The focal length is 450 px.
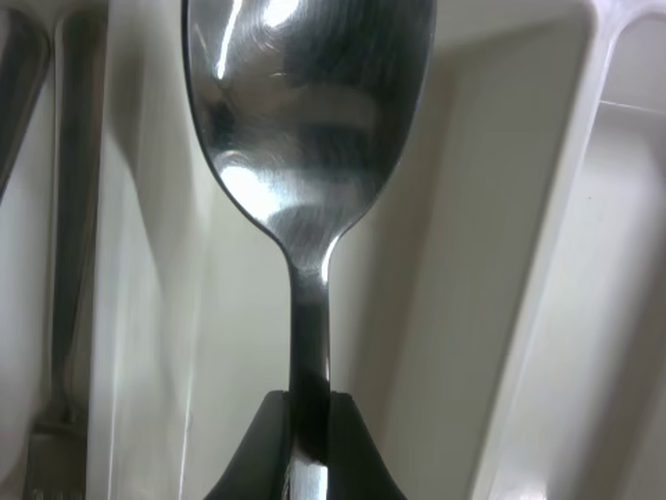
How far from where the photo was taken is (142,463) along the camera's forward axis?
0.532 ft

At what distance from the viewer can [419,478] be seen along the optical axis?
0.150 m

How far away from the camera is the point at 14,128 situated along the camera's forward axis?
0.130 metres

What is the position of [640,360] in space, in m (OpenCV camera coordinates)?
(0.117, 0.042, 0.179)

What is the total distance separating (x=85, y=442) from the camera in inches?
5.98

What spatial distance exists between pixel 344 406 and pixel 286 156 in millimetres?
48

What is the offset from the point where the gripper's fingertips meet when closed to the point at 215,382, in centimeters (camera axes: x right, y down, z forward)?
(-3.6, 1.3, 6.6)

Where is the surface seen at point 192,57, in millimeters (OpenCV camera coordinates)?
(-25, -34, 78)

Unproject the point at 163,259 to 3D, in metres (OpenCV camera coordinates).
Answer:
(-0.056, 0.003, 0.146)

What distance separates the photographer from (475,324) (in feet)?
0.433

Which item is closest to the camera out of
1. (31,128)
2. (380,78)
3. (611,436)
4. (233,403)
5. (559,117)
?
(380,78)

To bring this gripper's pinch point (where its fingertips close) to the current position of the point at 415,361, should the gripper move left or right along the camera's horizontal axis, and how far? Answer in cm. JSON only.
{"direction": "right", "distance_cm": 3.5}

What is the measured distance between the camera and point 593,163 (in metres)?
0.158

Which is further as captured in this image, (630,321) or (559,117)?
(630,321)

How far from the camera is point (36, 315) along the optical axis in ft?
0.468

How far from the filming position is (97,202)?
13.7 cm

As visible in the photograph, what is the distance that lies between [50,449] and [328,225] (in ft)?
0.461

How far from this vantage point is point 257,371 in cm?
16.0

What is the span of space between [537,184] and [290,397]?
0.079 meters

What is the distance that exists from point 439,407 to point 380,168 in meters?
0.091

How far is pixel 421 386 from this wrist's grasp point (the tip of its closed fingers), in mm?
71

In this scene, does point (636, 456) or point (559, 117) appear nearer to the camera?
point (559, 117)

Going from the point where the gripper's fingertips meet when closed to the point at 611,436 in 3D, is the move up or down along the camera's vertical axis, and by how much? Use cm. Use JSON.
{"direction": "down", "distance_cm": 4.0}

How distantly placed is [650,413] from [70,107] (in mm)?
236

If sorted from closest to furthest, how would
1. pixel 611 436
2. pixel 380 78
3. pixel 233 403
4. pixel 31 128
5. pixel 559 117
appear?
pixel 380 78
pixel 559 117
pixel 31 128
pixel 233 403
pixel 611 436
